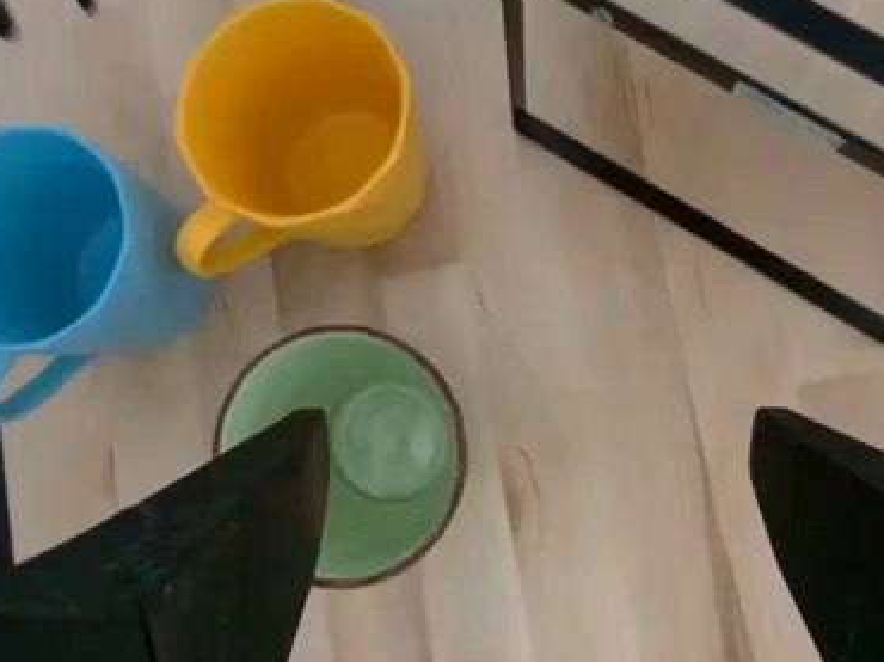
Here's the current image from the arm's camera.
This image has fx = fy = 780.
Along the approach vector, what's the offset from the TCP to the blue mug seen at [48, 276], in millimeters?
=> 254 millimeters
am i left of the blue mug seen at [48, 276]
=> No
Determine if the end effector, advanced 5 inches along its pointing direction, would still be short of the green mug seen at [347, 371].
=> Yes
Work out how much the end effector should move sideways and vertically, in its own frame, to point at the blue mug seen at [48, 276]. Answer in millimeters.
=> 216 millimeters to the left and 62 millimeters down
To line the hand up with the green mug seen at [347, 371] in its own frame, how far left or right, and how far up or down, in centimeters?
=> 5.8 centimeters to the left and 6.6 centimeters down
